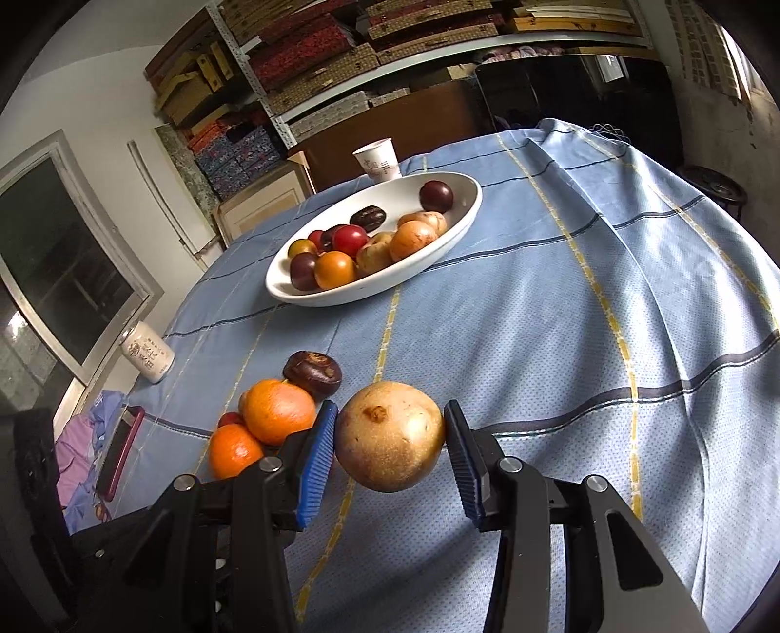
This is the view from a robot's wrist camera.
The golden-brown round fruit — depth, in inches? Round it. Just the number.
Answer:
4
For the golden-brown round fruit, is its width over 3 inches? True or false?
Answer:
False
